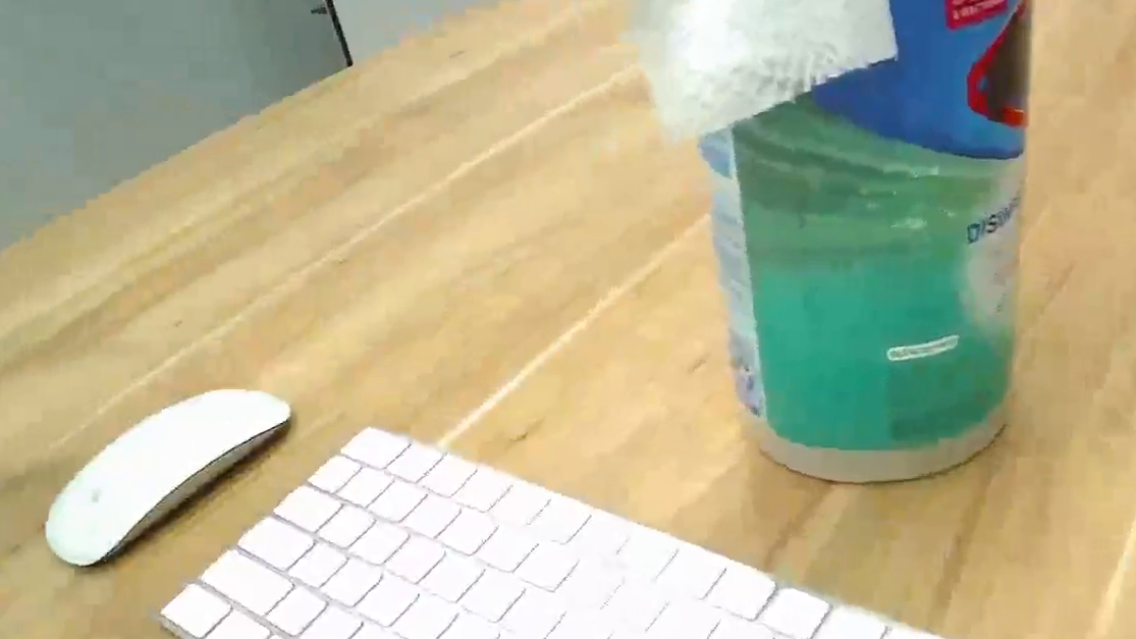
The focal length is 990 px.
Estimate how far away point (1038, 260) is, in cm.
46.6
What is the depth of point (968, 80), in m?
0.27
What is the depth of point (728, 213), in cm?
31.3
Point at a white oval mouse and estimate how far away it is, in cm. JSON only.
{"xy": [178, 450], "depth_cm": 40.4}
